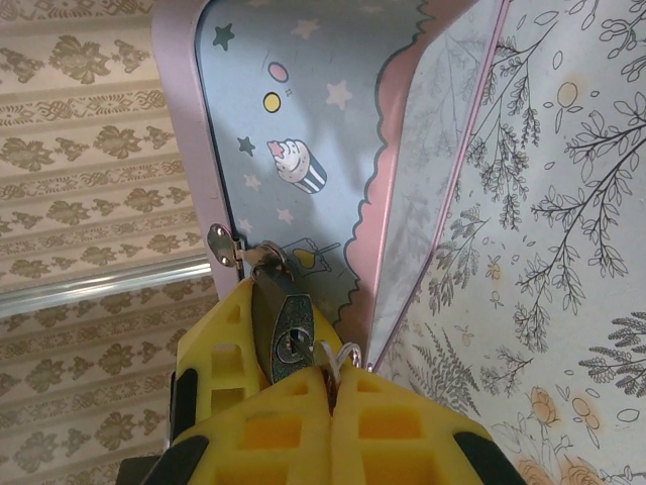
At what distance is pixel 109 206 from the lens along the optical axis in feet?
2.434

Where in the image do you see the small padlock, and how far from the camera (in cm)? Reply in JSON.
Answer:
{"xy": [290, 328], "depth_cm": 11.6}

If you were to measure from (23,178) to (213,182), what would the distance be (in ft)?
2.262

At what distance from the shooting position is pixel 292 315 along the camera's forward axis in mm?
116

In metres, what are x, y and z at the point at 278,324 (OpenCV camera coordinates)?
(-0.014, 0.024, 0.114)

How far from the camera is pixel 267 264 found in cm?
14.2

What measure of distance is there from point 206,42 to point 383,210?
0.208 ft

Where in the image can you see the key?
[321, 355]

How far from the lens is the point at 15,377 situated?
779 millimetres

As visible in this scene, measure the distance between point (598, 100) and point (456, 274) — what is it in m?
0.135

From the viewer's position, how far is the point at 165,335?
84.9 cm

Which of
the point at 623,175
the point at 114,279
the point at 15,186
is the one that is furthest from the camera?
the point at 114,279

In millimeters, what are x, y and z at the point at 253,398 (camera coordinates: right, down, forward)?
(-14, 31, 77)

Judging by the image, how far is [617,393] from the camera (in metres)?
0.150

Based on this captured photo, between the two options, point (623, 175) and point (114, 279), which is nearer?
point (623, 175)

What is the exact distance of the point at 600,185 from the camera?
0.462ft

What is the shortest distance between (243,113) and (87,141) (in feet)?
2.101

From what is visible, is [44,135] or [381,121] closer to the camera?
[381,121]

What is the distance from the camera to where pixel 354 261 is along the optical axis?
0.117 meters
